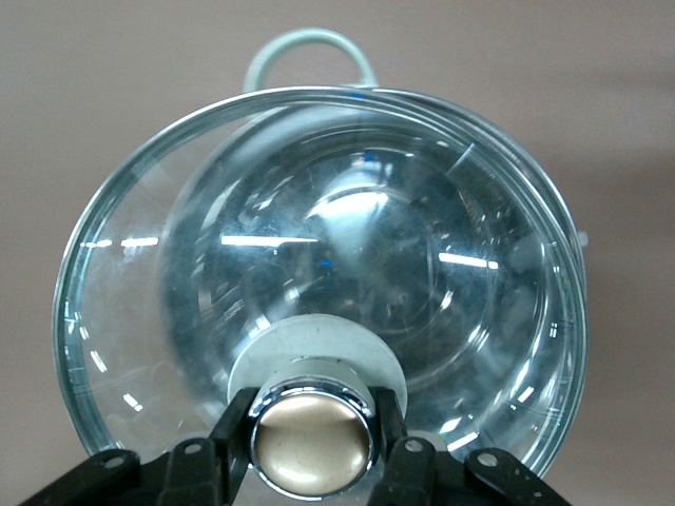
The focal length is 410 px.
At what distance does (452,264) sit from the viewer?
0.230m

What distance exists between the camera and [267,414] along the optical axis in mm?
136

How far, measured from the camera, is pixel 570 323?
0.195m

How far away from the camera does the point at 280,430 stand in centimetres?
13.6

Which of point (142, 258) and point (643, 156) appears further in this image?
point (643, 156)

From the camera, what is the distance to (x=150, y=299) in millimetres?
215

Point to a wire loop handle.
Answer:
[306, 53]

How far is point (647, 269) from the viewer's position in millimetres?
340

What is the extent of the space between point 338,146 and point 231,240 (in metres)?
0.079

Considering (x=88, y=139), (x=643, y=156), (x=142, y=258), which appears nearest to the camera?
(x=142, y=258)

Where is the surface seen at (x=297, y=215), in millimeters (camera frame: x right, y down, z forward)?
(-24, -24, 233)

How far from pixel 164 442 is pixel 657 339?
39.5 centimetres

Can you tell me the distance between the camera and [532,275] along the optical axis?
0.200 m

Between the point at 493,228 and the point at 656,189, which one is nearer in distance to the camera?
the point at 493,228

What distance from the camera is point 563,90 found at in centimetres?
31.6

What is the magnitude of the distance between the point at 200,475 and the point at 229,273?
146 millimetres

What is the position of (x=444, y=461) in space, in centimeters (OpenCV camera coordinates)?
(2.9, 5.8, 11.5)
